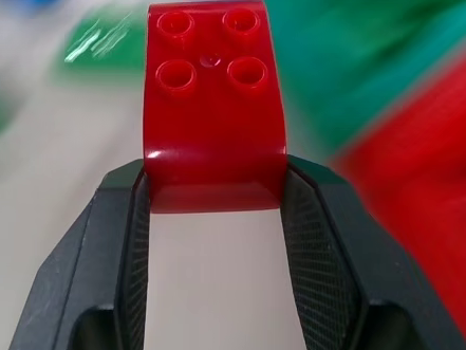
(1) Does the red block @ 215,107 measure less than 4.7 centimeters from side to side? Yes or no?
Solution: Yes.
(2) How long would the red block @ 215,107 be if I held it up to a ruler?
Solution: Maybe 5.4 centimeters.
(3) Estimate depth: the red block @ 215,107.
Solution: Roughly 9.5 centimeters from the viewpoint.
